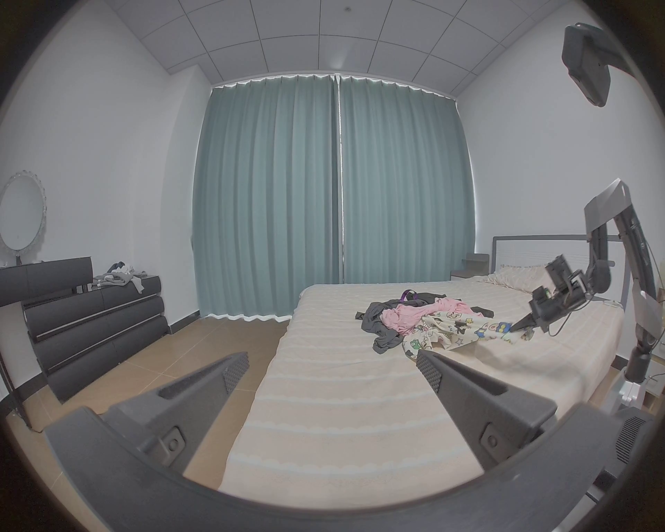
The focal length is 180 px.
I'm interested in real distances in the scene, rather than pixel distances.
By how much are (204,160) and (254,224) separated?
99.2 cm

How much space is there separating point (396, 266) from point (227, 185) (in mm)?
1970

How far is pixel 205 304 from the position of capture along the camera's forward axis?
1729 mm

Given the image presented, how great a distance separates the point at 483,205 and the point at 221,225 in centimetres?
295.3

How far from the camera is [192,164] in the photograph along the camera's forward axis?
1487 mm

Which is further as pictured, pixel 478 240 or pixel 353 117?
pixel 478 240

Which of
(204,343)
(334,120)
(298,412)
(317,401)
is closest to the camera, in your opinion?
(298,412)

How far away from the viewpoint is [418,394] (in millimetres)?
316

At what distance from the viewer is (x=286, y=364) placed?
1.512 feet

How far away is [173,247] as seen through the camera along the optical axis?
1362mm

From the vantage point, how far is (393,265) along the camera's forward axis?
1.82 metres

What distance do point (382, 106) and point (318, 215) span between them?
5.136 ft

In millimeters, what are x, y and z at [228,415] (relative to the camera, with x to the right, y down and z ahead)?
(-519, 749, 655)

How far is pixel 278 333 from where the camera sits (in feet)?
5.13

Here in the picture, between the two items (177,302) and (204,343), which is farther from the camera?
(177,302)

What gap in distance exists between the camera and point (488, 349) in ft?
1.37

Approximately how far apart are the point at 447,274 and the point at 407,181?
116.8cm

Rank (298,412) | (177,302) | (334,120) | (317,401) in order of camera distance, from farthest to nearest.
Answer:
(334,120) > (177,302) > (317,401) > (298,412)

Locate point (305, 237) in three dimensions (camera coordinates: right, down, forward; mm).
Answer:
(-259, -278, 1741)

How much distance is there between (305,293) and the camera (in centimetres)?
128.0

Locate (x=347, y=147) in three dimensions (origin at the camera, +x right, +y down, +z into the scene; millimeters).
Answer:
(160, -1227, 1645)

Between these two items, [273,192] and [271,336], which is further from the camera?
[273,192]

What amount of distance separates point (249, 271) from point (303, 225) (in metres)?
0.73
